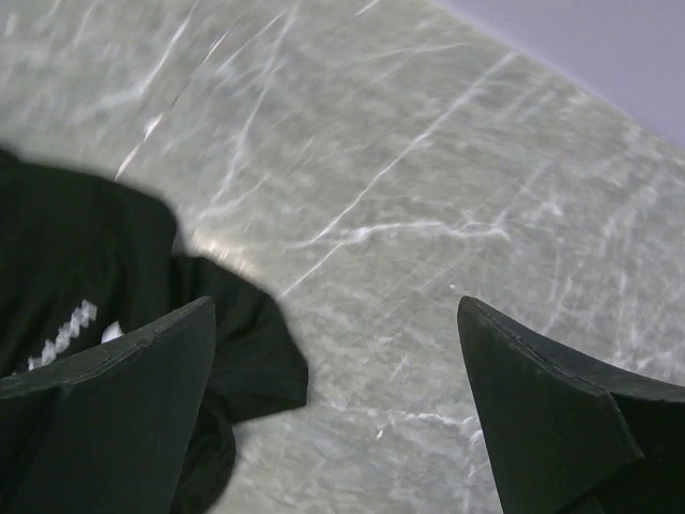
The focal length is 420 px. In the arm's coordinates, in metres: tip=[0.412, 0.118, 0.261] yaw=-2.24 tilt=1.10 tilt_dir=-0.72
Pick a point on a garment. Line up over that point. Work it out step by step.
Garment: pixel (91, 270)
Going straight down, the gripper lands at: (323, 332)
Gap right in the image ≈ -0.187 m
Gap up in the image ≈ 0.047 m
Image right, in the arm's axes = (cos(yaw), sin(yaw)) = (cos(-2.24), sin(-2.24)) = (-0.620, -0.784)
Image up, in the arm's axes = (-sin(yaw), cos(yaw)) = (0.784, -0.620)
Move = gap right * image right + gap up * image up = -0.187 * (-0.620, -0.784) + 0.047 * (0.784, -0.620) = (0.153, 0.117) m
Goal = tip + move = (0.412, 0.118) + (0.153, 0.117) = (0.565, 0.235) m
Length of the move = sqrt(0.153^2 + 0.117^2) = 0.193 m
Lined up before moving (within 0.02 m)? 0.193 >= 0.02, so no
